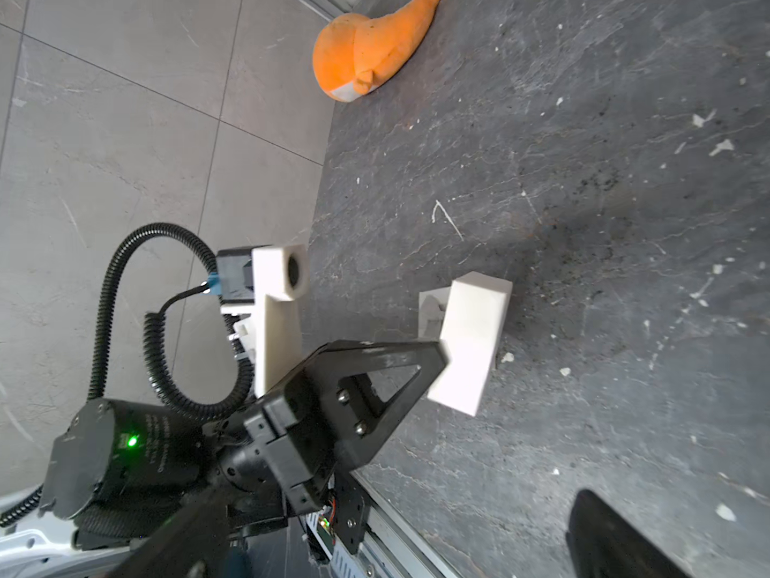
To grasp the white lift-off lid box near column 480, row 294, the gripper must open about 3.3 centimeters.
